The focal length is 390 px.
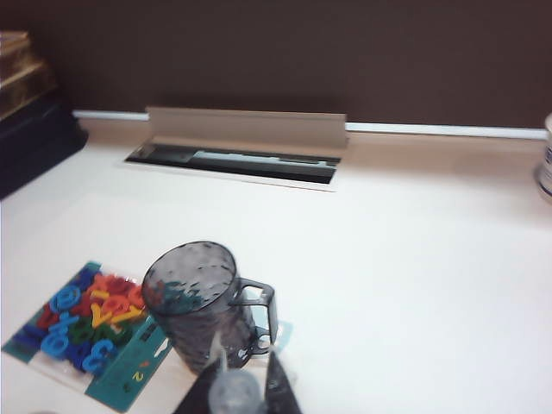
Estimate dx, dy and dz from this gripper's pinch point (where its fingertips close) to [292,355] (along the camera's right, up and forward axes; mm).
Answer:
(19, -97, 256)

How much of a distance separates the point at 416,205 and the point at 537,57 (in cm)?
22.0

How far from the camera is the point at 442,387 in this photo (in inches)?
12.25

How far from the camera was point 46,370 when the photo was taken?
0.378 metres

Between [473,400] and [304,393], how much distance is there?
5.15 inches

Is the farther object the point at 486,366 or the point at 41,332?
the point at 41,332

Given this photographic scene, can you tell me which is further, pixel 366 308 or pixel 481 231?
pixel 481 231

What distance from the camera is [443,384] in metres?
0.314

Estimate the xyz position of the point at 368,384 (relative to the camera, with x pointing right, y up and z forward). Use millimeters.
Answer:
(72, -146, 323)

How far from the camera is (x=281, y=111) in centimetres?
64.1

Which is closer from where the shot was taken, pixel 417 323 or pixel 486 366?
pixel 486 366

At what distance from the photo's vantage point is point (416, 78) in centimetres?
52.6

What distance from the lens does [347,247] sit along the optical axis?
1.446ft

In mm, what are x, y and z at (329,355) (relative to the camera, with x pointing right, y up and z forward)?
(43, -132, 346)

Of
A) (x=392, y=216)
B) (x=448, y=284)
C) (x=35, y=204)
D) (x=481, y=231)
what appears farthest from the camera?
(x=35, y=204)

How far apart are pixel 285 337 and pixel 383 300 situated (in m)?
0.101

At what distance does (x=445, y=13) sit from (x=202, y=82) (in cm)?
38.1

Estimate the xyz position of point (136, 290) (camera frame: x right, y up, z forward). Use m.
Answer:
(-0.156, -0.091, 0.425)

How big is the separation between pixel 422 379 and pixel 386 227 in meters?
0.180

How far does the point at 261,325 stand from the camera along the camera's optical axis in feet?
1.230

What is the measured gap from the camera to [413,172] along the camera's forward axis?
20.66 inches

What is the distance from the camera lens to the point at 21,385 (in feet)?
1.211

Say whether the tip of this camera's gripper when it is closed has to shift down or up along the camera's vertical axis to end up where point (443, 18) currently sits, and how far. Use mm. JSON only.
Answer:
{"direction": "up", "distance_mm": 258}

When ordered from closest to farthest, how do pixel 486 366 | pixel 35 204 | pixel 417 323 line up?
pixel 486 366 → pixel 417 323 → pixel 35 204

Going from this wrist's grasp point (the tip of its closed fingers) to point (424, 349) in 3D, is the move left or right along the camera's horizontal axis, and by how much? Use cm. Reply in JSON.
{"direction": "right", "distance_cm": 13.2}

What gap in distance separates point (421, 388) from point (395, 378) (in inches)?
0.81

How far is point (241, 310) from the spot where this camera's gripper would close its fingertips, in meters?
0.233
